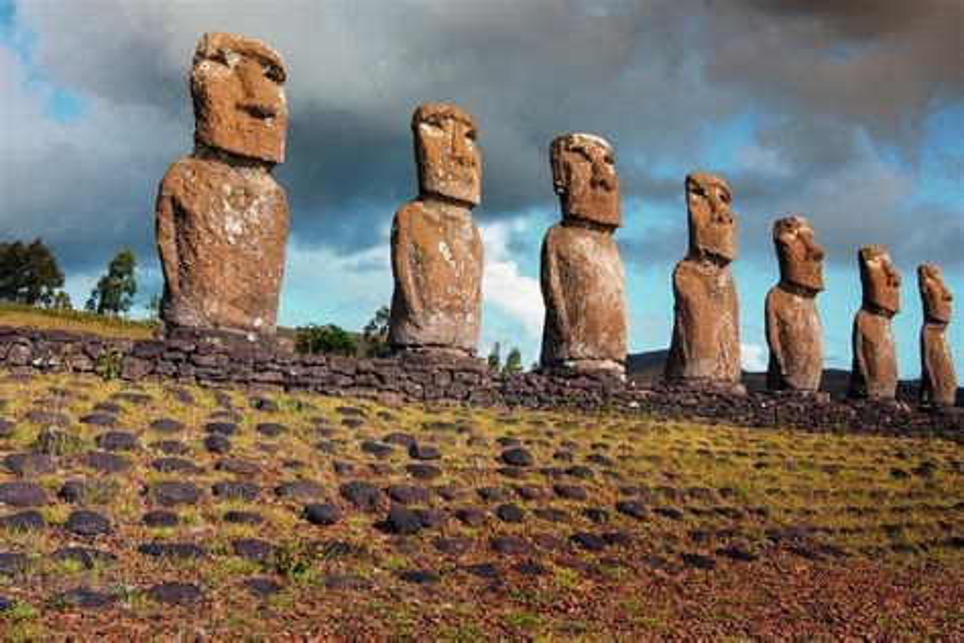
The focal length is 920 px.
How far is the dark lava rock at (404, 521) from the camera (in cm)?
784.8
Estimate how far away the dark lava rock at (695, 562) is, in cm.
836.7
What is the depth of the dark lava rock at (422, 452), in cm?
993.8
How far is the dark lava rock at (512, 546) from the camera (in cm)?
787.1
